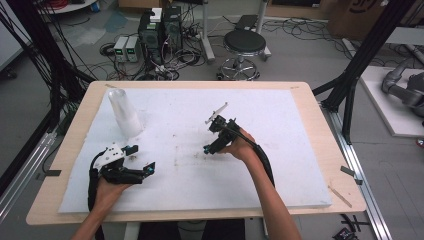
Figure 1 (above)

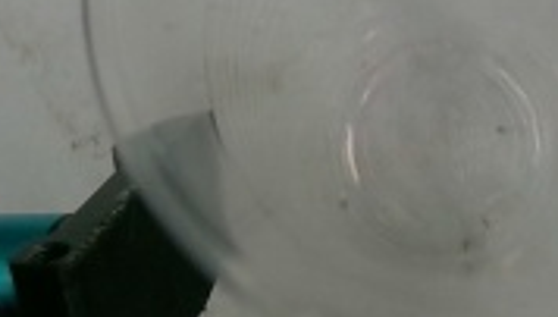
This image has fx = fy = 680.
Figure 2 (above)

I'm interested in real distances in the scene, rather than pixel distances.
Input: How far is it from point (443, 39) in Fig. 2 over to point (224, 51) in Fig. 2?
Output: Measured in 3D, the distance from point (443, 39) in Fig. 2 to point (224, 51) in Fig. 2 is 49 mm.
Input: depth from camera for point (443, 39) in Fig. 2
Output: In camera coordinates, point (443, 39) in Fig. 2 has a depth of 146 mm.
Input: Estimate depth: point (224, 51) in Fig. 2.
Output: Relative to the camera, point (224, 51) in Fig. 2 sits at a depth of 154 mm.
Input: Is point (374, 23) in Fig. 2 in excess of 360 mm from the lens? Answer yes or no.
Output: No.
